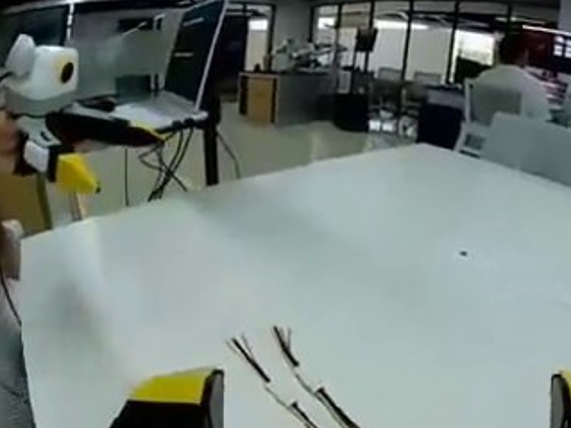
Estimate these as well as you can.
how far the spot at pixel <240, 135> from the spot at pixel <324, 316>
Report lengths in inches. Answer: about 170.5 in
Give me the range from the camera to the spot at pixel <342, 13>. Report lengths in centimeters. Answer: about 581.3 cm
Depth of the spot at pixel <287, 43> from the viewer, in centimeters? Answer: about 535.8 cm
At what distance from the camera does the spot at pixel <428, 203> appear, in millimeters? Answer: about 709 mm
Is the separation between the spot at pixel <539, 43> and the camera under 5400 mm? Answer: yes
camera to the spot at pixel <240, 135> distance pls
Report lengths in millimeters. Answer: about 4563 mm
